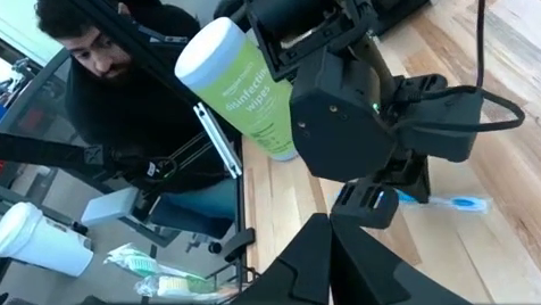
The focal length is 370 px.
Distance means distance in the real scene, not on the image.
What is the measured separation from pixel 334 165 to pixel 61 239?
3084 mm

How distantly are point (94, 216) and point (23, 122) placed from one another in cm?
52.6

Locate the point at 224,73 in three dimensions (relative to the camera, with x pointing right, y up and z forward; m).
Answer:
(-0.058, 0.101, 0.483)

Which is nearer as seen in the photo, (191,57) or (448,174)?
(448,174)

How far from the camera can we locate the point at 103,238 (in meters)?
2.982

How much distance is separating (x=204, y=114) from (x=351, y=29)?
1.565ft

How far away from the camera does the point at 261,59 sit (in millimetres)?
517

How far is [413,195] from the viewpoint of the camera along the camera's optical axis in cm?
35.3

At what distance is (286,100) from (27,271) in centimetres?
401.1

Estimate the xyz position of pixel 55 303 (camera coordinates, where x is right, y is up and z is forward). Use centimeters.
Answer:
(-163.9, -115.1, 286.3)

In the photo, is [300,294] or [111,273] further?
[111,273]

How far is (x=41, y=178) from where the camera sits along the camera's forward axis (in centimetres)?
354.9

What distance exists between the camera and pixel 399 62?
1.814ft

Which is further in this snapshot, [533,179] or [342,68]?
[533,179]

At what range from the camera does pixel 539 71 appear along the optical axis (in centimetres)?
38.9

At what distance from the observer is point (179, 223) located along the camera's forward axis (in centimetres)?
142.8

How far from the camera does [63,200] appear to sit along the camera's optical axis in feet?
11.499
